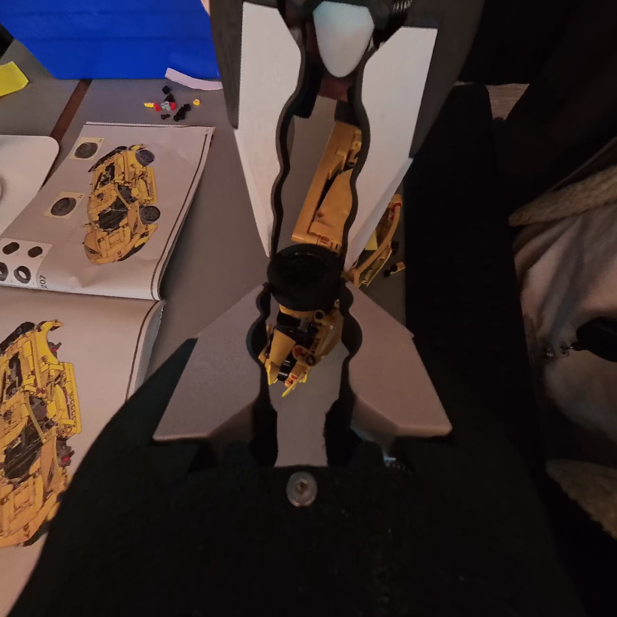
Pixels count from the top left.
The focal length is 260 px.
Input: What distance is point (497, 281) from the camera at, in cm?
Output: Around 24.8 centimetres
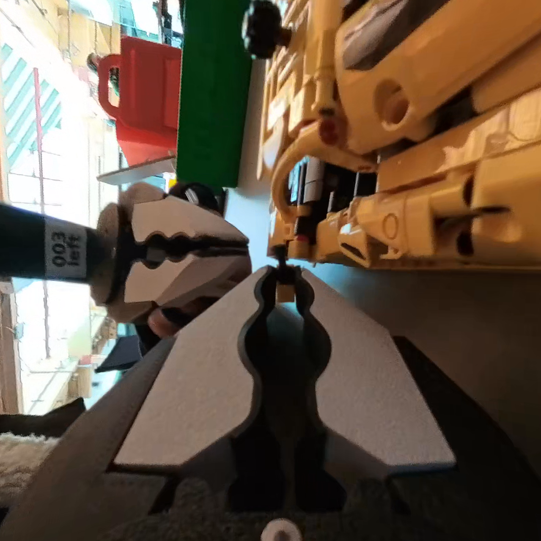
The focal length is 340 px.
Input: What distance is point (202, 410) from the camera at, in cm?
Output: Around 7.2 centimetres
